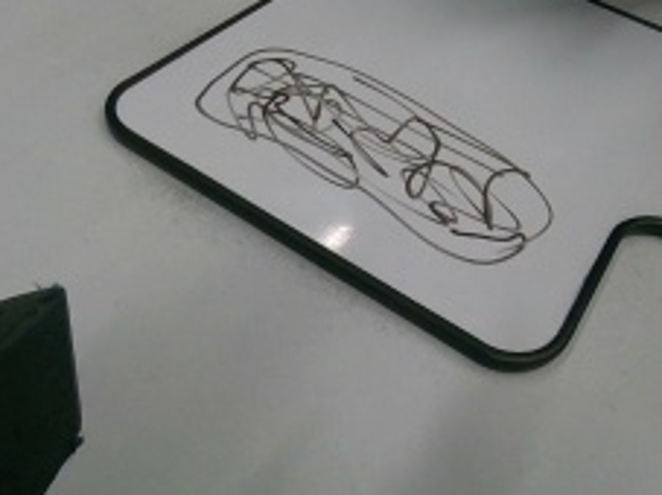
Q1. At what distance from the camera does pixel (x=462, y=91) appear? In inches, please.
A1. about 9.3 in

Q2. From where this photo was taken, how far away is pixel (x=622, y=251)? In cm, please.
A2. about 19.8 cm

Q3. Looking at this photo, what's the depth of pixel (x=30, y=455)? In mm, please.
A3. about 74 mm

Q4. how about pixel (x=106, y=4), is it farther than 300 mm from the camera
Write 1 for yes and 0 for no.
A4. 0

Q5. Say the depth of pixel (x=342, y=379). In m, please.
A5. about 0.158 m

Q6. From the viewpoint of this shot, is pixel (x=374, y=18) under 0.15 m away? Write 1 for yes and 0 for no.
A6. 0

